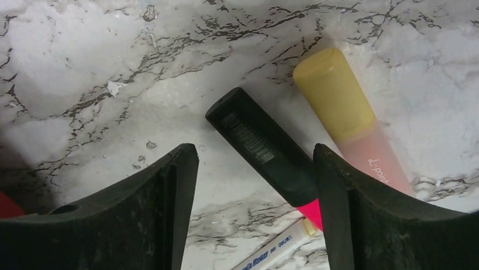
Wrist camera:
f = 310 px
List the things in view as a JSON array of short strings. ["black cylindrical object", "pink highlighter with yellow cap", "white pen-like object", "bright pink object", "red object at the left edge", "dark gripper fingers", "marbled surface"]
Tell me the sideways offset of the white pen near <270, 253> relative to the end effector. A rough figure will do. 1 centimetre right
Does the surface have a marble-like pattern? Yes, it does.
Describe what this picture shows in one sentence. Two dark gripper fingers are over a marbled white surface where a black cylindrical object, a pink highlighter with a yellow cap and a white pen-like object lie.
